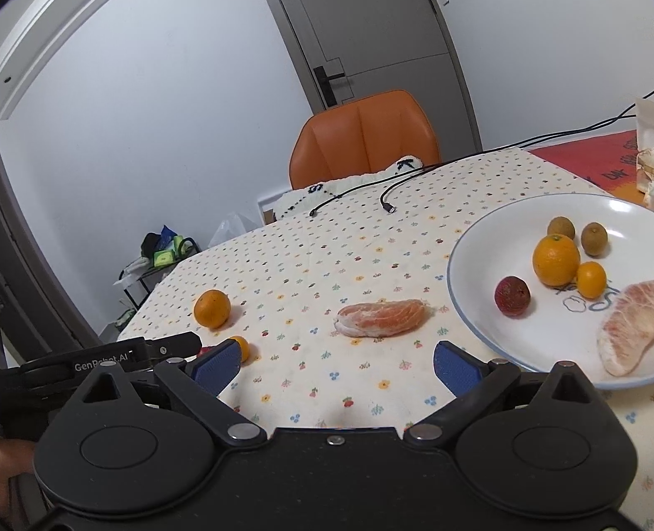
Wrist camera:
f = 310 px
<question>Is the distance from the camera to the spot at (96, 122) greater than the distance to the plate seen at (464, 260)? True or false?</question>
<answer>True.</answer>
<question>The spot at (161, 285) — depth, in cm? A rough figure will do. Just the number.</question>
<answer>54</answer>
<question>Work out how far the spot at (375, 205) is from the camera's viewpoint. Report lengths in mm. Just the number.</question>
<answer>464</answer>
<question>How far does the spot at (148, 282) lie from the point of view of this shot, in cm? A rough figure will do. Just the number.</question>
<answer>198</answer>
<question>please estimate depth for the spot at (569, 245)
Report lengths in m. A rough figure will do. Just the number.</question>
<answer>0.17</answer>
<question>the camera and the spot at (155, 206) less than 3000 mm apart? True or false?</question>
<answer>True.</answer>
